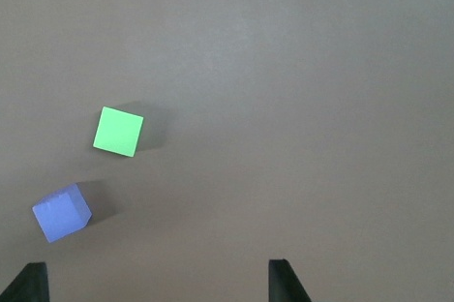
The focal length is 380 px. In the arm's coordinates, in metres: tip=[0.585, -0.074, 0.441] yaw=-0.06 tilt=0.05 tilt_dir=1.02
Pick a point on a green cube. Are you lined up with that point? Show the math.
Green cube: pixel (118, 130)
Spot straight below the gripper: (168, 146)
Error right in the picture ≈ -0.072 m
Error up in the picture ≈ 0.032 m
Picture right, in the arm's axes = (cos(yaw), sin(yaw)) = (cos(-0.06), sin(-0.06)) = (0.998, -0.060)
Picture up, in the arm's axes = (-sin(yaw), cos(yaw)) = (0.060, 0.998)
Move = error right × picture right + error up × picture up = -0.072 × (0.998, -0.060) + 0.032 × (0.060, 0.998) = (-0.070, 0.036) m
Target = tip + move = (0.585, -0.074) + (-0.070, 0.036) = (0.515, -0.038) m
Distance to move = √((-0.070)² + 0.036²) = 0.079 m
Lined up (within 0.02 m)? 0.079 ≥ 0.02, so no
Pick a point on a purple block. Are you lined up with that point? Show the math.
Purple block: pixel (62, 214)
Spot straight below the gripper: (168, 146)
Error right in the picture ≈ -0.156 m
Error up in the picture ≈ -0.090 m
Picture right, in the arm's axes = (cos(yaw), sin(yaw)) = (cos(-0.06), sin(-0.06)) = (0.998, -0.060)
Picture up, in the arm's axes = (-sin(yaw), cos(yaw)) = (0.060, 0.998)
Move = error right × picture right + error up × picture up = -0.156 × (0.998, -0.060) + (-0.090) × (0.060, 0.998) = (-0.161, -0.080) m
Target = tip + move = (0.585, -0.074) + (-0.161, -0.080) = (0.424, -0.154) m
Distance to move = √((-0.161)² + (-0.080)²) = 0.180 m
Lined up (within 0.02 m)? 0.180 ≥ 0.02, so no
